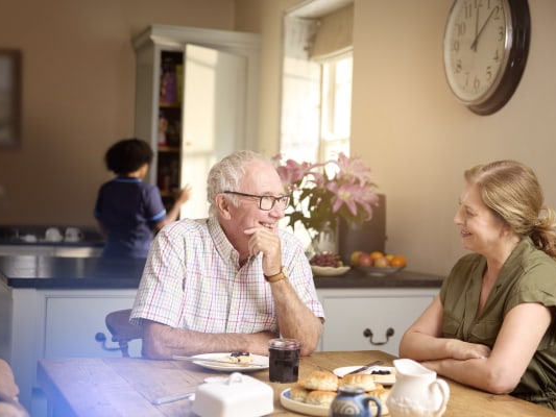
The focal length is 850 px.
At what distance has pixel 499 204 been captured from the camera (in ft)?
6.96

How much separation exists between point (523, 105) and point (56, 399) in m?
1.97

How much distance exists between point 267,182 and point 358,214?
1328 mm

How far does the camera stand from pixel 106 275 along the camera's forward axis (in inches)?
118

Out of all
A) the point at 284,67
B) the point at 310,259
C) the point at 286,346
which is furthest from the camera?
the point at 284,67

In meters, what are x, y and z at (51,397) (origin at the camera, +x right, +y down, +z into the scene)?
(-0.50, 0.42, 1.89)

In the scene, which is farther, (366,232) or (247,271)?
(366,232)

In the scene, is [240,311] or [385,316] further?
[385,316]

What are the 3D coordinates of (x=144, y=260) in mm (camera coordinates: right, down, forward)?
(-627, 242, 4011)

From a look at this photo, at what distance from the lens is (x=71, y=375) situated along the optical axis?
1.87 meters

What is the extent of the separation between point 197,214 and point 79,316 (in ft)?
9.13

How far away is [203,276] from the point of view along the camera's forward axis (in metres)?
2.29

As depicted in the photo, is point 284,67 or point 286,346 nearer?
point 286,346

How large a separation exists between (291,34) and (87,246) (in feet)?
6.03

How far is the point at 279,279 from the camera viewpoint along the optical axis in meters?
2.22

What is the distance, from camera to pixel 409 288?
11.1 feet

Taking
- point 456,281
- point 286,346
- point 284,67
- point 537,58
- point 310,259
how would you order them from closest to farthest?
point 286,346 < point 456,281 < point 537,58 < point 310,259 < point 284,67

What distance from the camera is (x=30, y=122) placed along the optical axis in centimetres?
601

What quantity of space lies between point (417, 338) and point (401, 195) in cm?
175

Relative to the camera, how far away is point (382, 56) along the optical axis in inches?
162

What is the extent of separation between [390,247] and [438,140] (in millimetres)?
643

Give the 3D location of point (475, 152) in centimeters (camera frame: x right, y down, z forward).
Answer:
(77, -22, 334)

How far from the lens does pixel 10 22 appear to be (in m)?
5.94
